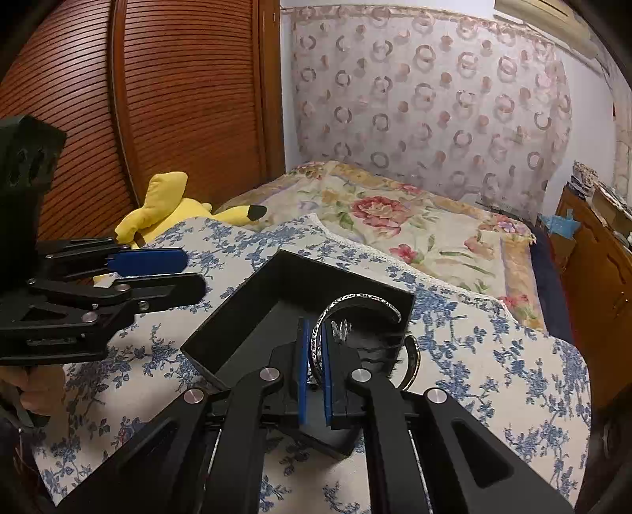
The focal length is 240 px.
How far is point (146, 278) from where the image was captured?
0.335 ft

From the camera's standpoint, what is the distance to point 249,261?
0.989 ft

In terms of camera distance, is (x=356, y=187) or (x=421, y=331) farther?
(x=356, y=187)

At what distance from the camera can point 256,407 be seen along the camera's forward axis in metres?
0.06

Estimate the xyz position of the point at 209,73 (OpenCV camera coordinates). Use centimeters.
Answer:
(-42.9, -78.6, 68.5)

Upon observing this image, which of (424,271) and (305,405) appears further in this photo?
(424,271)

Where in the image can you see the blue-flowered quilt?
[493,380]

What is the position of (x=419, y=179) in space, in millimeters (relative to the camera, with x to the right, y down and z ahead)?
(846, -706, 1747)

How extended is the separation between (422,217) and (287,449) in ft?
3.30

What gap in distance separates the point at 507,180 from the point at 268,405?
2.06m

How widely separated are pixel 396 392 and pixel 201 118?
3.496ft

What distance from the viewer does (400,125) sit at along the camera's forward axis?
155.8 centimetres

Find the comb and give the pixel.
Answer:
(341, 328)

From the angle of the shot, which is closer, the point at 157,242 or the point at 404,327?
the point at 404,327

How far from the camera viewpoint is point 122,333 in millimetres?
210

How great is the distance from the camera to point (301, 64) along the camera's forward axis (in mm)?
1544

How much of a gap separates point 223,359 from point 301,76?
2236mm

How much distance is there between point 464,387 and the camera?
0.17 meters

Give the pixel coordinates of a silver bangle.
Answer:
[364,297]

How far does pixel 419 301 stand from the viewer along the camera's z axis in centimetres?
24.5

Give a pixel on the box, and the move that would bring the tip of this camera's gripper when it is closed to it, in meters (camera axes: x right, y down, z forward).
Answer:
(245, 308), offset (-0.061, -0.001, 0.072)
